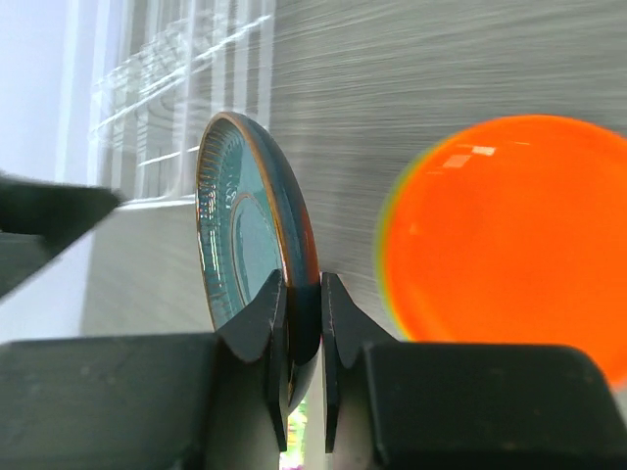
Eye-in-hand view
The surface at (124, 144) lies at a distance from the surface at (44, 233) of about 0.439 meters.
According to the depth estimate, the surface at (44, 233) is 0.248 meters from the camera.
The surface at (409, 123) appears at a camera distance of 0.283 meters.
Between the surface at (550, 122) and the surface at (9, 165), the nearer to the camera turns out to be the surface at (550, 122).
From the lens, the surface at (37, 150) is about 0.640 meters away.
